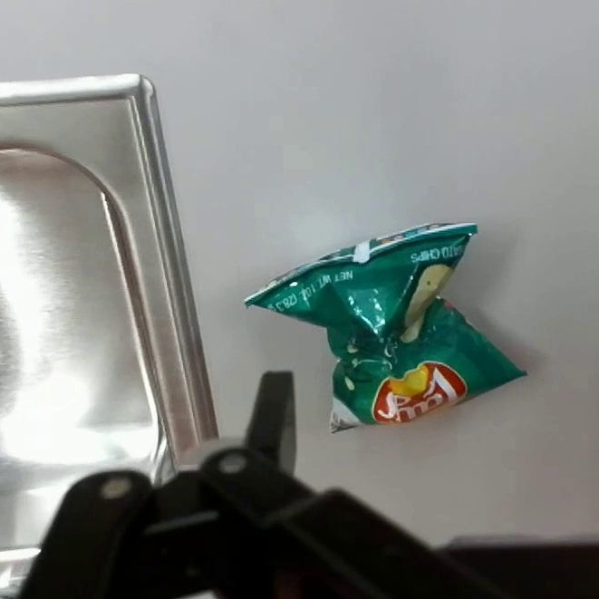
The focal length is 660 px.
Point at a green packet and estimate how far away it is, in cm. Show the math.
Pixel: (420, 363)
Edges: (354, 246), (412, 419)
Apparent size = √((412 - 354)² + (419 - 246)²) = 182 px
True size ≈ 10.0 cm
Distance = focal length × true size / apparent size = 660 × 10.0 / 182 = 36.3 cm
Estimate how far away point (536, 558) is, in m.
0.091
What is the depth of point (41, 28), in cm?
33.5
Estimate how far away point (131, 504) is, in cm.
10.4
